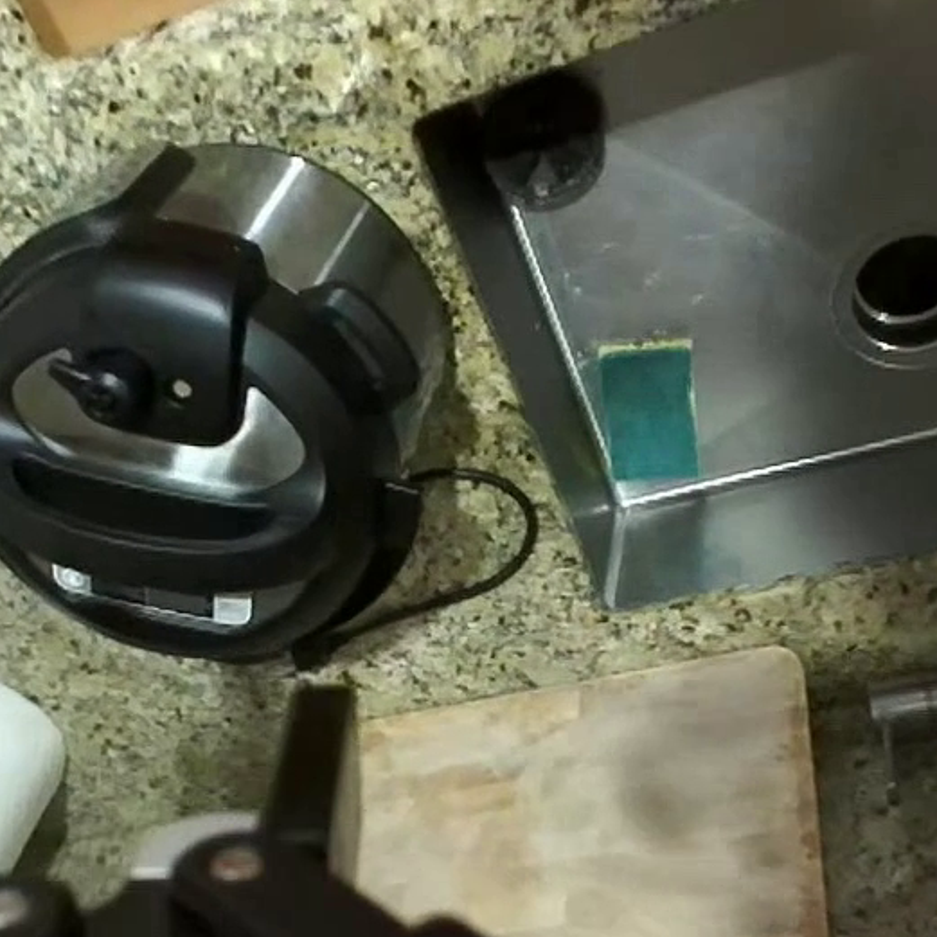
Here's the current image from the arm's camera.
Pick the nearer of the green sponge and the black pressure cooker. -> The black pressure cooker
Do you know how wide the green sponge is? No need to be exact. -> 3 inches
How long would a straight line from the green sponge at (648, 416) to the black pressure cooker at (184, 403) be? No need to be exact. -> 20 inches
